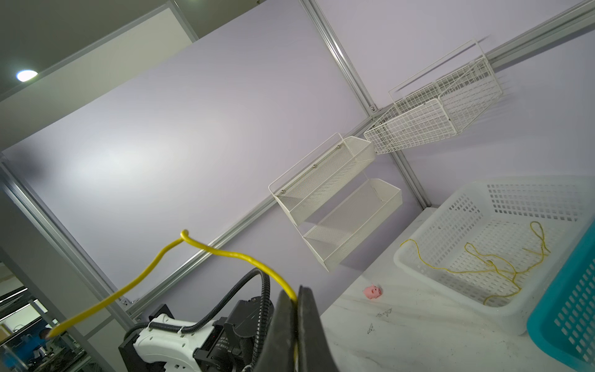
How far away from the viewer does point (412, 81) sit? About 60.7 centimetres.
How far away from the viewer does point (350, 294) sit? About 69.6 centimetres.
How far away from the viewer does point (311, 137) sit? About 76.0 centimetres.
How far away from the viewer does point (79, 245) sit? About 59.3 centimetres.
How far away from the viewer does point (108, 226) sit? About 61.4 centimetres.
